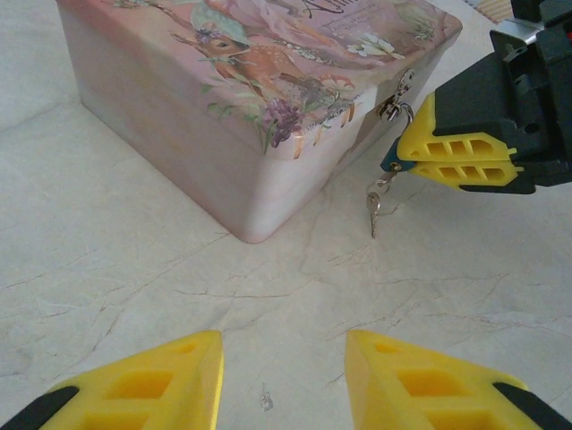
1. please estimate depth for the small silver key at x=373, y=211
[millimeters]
245
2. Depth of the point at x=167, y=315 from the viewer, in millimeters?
173
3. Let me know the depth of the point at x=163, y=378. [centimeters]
7.1
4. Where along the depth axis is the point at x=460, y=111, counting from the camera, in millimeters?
178
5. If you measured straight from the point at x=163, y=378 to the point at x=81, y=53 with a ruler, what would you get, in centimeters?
21.1
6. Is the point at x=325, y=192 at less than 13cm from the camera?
No.
